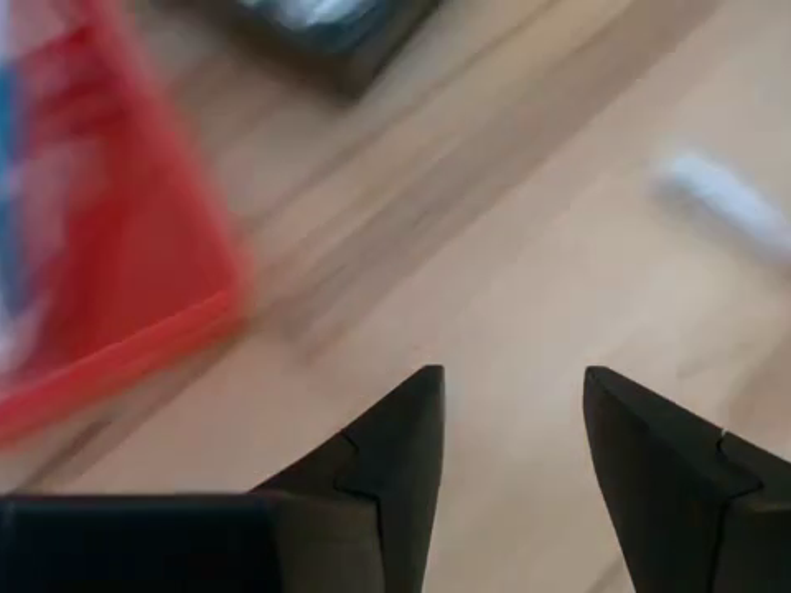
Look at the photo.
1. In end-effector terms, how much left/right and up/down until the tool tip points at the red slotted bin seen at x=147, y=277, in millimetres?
116 left, 3 up
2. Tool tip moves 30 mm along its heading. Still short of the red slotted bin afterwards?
yes
